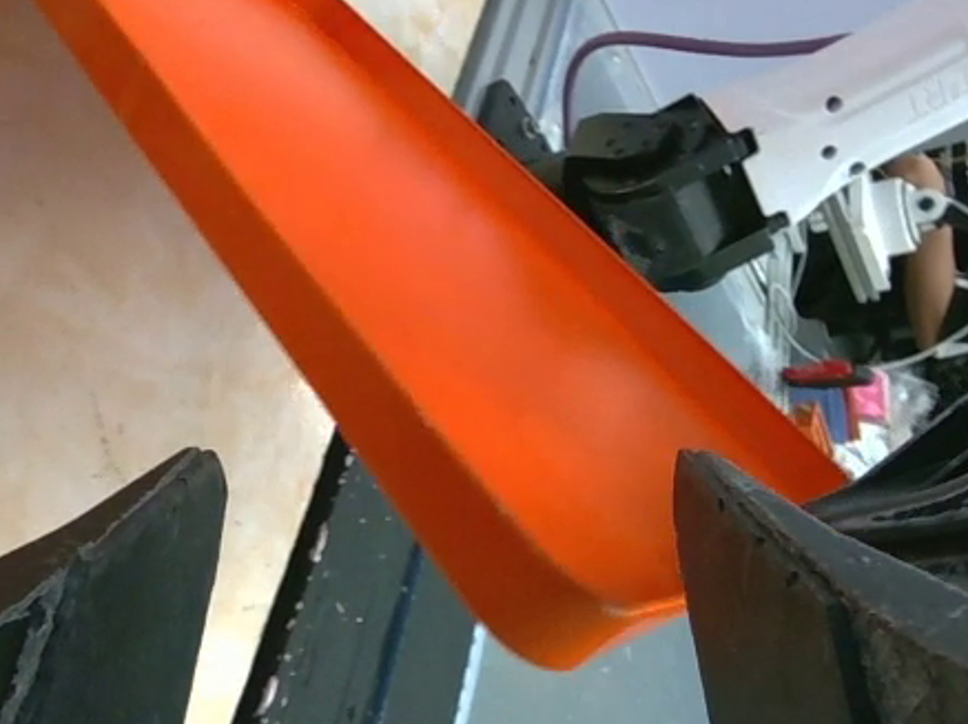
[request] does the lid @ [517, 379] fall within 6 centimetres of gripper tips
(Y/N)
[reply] N.
